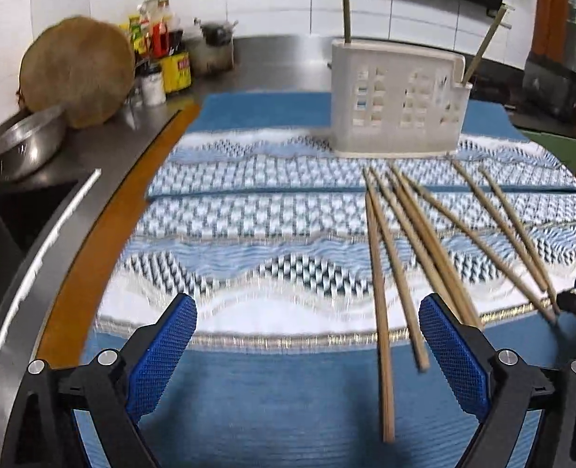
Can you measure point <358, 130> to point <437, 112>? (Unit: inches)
4.4 inches
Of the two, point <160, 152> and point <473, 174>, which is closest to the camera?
point <473, 174>
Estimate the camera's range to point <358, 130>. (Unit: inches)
13.1 inches
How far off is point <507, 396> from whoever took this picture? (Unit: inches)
1.9 inches
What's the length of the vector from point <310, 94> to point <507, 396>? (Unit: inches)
22.6 inches
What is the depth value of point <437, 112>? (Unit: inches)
12.5 inches
